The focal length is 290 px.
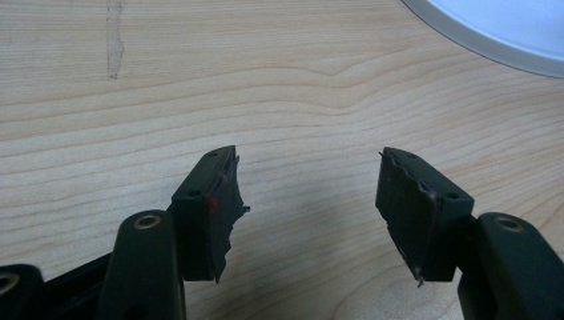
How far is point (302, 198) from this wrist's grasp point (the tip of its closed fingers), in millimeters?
18

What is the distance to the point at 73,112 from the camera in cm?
14.0

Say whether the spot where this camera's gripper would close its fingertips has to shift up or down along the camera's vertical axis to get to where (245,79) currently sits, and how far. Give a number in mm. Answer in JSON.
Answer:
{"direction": "up", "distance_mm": 53}

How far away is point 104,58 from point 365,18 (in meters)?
0.170

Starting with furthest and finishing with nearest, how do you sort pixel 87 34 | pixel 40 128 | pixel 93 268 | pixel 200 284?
pixel 87 34, pixel 40 128, pixel 200 284, pixel 93 268

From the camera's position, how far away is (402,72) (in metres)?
0.178

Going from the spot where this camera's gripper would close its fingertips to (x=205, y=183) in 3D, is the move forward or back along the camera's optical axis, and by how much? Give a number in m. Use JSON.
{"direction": "back", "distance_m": 0.039}

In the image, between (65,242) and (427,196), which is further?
(65,242)

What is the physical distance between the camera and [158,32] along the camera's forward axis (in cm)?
17.5

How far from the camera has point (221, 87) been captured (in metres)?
0.158

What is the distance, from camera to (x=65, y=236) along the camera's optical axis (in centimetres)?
11.1

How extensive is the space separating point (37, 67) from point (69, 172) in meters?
0.072

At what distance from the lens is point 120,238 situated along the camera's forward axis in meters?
0.061

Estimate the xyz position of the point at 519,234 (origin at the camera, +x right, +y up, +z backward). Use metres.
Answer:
(0.051, -0.016, -0.062)

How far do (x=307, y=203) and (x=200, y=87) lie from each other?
0.281ft

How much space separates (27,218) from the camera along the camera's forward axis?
113 mm

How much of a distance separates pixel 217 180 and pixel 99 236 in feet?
0.229

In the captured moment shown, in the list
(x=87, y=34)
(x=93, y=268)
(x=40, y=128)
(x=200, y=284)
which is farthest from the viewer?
(x=87, y=34)

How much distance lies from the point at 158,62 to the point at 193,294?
125mm

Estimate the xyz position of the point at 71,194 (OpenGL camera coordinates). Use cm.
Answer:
(-8.8, -1.4, -12.0)

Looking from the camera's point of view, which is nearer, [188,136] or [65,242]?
[65,242]

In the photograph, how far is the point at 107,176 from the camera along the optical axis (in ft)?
0.410

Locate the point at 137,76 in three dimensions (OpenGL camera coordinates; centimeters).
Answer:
(-7.8, 4.5, -15.6)

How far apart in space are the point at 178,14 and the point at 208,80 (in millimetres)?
63

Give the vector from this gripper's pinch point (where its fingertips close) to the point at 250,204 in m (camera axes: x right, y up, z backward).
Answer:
(-0.023, -0.012, -0.011)

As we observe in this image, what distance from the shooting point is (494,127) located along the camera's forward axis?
162mm

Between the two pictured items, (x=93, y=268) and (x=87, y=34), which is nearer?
(x=93, y=268)
